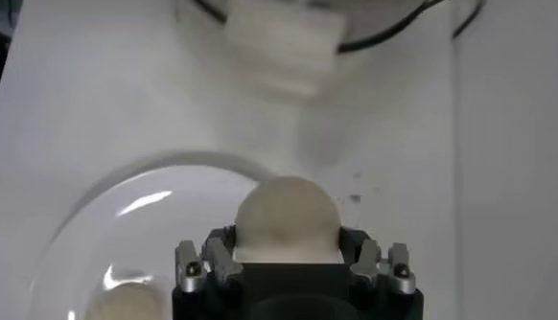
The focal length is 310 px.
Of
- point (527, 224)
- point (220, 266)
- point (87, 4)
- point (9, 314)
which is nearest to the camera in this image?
point (220, 266)

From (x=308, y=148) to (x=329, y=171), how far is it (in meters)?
0.043

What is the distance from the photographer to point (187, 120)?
1.346 feet

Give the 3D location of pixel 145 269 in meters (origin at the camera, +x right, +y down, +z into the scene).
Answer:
(-0.159, 0.130, 0.367)

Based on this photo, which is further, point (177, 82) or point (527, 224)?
point (527, 224)

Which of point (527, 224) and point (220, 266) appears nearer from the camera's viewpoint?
point (220, 266)

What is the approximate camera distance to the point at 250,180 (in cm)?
40.0

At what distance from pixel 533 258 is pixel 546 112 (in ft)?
0.800

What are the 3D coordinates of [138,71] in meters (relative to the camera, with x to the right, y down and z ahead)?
(-0.186, -0.117, 0.409)

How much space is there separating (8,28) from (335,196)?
1.087 metres

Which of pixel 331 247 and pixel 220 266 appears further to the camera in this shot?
pixel 331 247

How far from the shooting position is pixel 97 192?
37.4 centimetres

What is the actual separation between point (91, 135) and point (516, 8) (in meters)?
0.717

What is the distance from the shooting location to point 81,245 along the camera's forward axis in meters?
0.351

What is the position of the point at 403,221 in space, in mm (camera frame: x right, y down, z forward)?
(175, 87, 447)

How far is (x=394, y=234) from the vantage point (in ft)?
1.446

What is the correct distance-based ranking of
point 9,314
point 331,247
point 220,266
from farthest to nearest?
1. point 9,314
2. point 331,247
3. point 220,266

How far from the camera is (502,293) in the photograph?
17.88 inches

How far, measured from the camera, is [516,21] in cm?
55.5

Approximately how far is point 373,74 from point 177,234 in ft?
1.181

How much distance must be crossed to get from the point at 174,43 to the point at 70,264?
30.3 cm

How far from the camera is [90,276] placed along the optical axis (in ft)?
1.155

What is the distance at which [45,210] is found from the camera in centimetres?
35.9
